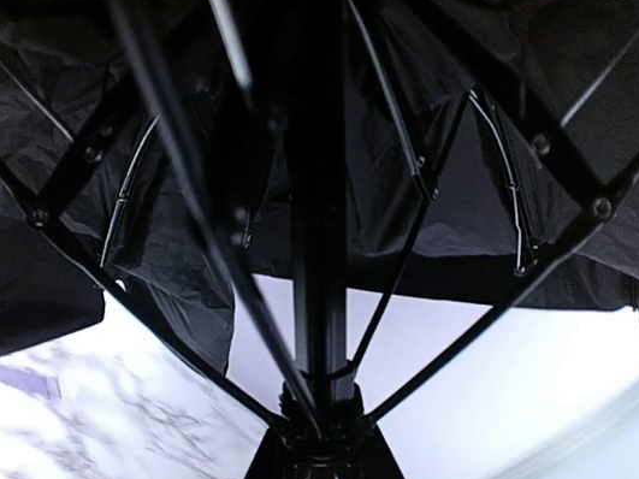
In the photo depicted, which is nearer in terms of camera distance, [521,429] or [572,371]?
[572,371]

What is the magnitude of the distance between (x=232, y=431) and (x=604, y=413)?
485 millimetres

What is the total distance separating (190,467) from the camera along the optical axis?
45.1 cm

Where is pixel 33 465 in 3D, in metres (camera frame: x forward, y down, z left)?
(0.339, 0.254, 0.319)

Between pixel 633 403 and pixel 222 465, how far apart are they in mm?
513

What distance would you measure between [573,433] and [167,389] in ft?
1.759

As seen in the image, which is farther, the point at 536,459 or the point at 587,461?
the point at 536,459

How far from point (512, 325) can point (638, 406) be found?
0.643 feet

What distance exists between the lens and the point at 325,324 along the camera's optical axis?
6.2cm

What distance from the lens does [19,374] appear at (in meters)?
0.404

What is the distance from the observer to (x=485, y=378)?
43.9 cm

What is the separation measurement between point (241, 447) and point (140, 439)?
13.9cm

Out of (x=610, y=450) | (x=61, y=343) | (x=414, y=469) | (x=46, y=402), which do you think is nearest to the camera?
(x=610, y=450)

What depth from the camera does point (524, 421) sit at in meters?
0.438

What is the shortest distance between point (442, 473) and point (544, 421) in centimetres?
17.3

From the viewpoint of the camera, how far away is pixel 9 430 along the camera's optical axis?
348 millimetres

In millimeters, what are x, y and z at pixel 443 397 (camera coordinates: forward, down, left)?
(471, 195, -153)

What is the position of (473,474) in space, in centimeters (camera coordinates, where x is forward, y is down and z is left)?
(49.5, 33.3, -21.8)

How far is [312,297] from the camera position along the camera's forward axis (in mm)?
61

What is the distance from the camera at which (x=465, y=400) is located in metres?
0.460

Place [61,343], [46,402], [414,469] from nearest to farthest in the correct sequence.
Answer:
[46,402], [61,343], [414,469]

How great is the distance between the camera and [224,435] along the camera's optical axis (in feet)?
1.678

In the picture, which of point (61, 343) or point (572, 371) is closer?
point (572, 371)
